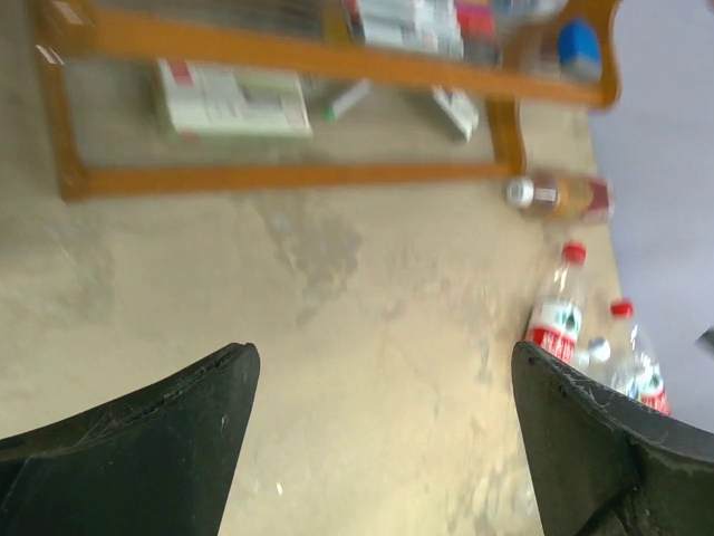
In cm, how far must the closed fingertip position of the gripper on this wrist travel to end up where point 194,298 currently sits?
29.1

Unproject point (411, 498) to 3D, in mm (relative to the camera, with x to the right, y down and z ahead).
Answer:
(57, 240, 494)

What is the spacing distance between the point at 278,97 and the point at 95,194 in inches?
6.08

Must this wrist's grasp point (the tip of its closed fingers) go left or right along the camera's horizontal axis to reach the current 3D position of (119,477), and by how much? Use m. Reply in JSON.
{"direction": "left", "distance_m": 0.046}

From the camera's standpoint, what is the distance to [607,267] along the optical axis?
742 millimetres

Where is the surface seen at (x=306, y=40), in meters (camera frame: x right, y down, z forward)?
(-0.030, -0.137, 0.296)

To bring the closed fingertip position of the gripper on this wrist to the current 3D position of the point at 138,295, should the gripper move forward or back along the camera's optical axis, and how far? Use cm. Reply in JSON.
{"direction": "forward", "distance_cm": 23.5}

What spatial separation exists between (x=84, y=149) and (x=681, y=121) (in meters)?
0.75

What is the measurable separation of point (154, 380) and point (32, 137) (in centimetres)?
19.2

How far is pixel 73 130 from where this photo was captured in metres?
0.37

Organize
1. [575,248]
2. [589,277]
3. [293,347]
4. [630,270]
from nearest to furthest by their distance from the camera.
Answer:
[293,347] < [575,248] < [589,277] < [630,270]

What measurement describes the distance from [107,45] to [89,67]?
16.4cm

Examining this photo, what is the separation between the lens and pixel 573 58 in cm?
44.0

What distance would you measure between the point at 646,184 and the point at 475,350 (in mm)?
422

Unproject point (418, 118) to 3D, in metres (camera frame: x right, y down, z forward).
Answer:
(0.071, -0.170, 0.544)

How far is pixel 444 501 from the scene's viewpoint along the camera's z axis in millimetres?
516

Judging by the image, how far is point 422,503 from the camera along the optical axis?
19.69 inches

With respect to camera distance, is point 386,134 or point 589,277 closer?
point 386,134

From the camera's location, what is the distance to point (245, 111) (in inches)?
15.13

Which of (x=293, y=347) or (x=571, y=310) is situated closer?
(x=293, y=347)

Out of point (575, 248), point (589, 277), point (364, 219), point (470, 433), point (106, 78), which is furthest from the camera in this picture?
point (589, 277)

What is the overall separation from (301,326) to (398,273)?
126 millimetres

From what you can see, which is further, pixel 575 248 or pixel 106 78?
pixel 575 248

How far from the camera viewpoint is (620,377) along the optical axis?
65.0 centimetres

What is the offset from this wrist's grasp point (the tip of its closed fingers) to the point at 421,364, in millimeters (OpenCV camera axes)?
(62, 80, 372)

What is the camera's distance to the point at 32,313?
0.35m

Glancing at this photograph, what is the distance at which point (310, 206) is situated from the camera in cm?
46.9
